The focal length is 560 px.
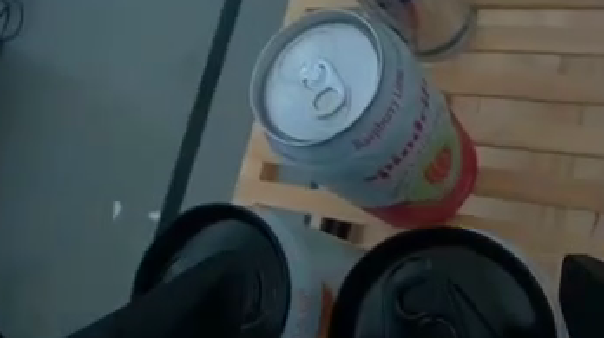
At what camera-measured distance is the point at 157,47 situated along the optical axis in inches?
76.84

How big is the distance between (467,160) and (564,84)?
0.065 m

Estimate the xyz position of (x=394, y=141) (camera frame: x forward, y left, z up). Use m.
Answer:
(0.199, -0.033, 0.010)

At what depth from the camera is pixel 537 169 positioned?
0.872ft

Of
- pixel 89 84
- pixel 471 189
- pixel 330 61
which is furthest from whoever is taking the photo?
pixel 89 84

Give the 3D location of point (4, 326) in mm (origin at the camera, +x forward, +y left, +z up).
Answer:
(1902, 952, -511)

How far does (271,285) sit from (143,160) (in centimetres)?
174.3

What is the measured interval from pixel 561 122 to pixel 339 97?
136 millimetres

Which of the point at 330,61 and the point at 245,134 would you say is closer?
the point at 330,61

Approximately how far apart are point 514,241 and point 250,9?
164.4 cm

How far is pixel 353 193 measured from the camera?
8.59 inches

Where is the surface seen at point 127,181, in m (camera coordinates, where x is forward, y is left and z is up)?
(1.830, 0.540, -0.039)

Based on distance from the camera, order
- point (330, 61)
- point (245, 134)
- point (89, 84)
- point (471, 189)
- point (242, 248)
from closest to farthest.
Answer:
point (242, 248)
point (330, 61)
point (471, 189)
point (245, 134)
point (89, 84)

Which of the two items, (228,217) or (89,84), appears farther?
(89,84)

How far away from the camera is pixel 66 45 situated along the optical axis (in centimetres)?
219.3

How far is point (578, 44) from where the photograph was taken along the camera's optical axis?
0.271 m

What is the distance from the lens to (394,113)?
0.633 ft

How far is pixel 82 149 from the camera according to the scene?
197.7 cm

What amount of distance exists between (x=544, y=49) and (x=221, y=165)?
4.673 ft

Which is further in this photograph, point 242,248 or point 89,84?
point 89,84

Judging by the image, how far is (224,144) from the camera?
167.8 centimetres

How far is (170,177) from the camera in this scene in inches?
68.69

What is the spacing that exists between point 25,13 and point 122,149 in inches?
36.32
